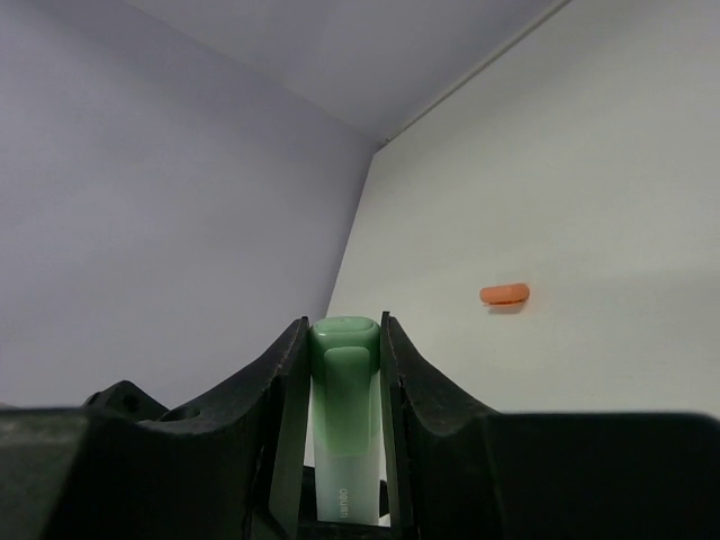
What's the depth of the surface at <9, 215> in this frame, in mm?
612 mm
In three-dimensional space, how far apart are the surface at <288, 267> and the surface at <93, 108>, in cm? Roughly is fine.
39 cm
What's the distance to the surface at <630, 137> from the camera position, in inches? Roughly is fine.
14 in
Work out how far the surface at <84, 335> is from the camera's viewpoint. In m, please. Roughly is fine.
0.64 m
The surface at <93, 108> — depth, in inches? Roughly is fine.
27 in
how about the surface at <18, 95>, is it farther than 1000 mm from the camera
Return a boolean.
false
